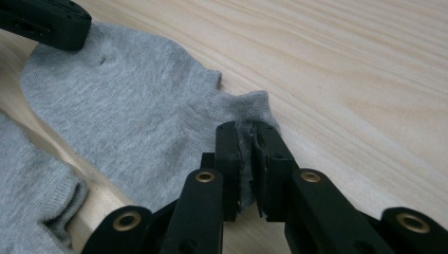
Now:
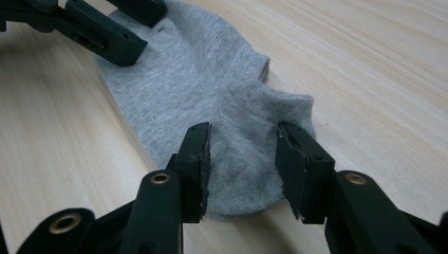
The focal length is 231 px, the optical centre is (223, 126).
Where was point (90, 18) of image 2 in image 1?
moved
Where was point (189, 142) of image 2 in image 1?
on the gripper
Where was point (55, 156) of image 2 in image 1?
out of view
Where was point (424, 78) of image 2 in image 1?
[293, 106]
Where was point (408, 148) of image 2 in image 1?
hidden
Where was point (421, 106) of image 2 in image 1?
[290, 137]
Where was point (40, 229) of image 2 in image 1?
on the gripper
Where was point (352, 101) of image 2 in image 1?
hidden
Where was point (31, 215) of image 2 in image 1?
out of view
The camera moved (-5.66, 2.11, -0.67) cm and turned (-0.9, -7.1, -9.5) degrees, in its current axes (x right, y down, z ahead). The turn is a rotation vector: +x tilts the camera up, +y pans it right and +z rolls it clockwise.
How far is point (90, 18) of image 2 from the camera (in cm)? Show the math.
Match in image 1: it moved, so can't triangulate
Depth by eye: about 11.8 cm
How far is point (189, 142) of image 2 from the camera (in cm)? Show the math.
Match in image 1: it moves with the camera, so can't triangulate
Depth by eye: about 7.8 cm
